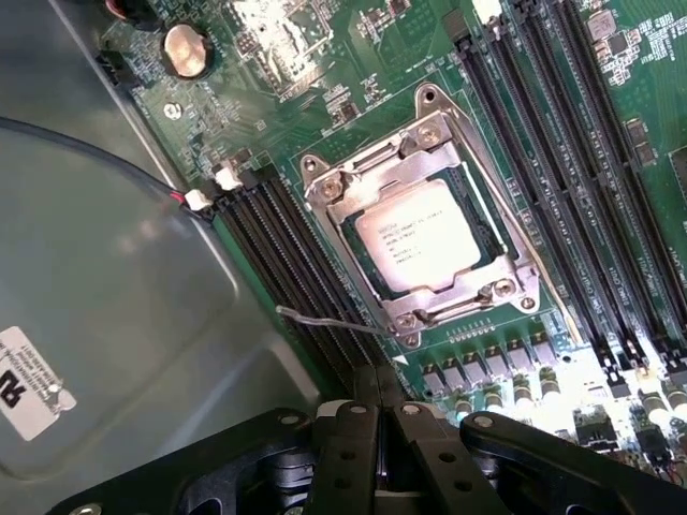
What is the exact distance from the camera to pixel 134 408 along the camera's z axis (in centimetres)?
14.7

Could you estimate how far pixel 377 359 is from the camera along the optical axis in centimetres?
21.4

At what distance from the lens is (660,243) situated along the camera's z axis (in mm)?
154

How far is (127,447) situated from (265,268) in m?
0.096

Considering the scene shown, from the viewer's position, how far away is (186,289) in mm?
187

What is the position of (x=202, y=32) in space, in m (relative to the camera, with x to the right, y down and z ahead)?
(-0.058, -0.095, 0.173)

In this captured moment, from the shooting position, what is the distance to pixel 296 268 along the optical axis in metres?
0.203

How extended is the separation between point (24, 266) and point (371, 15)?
0.147 meters

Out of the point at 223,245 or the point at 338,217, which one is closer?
the point at 338,217

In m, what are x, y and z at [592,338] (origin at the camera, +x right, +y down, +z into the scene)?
(0.104, 0.032, 0.174)

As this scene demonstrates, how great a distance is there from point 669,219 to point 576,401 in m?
0.090

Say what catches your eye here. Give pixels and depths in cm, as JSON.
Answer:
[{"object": "cpu", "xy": [420, 233], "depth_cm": 17.3}]

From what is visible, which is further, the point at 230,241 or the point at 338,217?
the point at 230,241

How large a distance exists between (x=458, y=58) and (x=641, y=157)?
0.073 m

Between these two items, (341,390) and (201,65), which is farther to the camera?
(341,390)

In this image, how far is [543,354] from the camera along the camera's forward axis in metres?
0.180

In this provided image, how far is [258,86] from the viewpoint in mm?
177

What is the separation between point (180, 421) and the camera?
0.160 meters
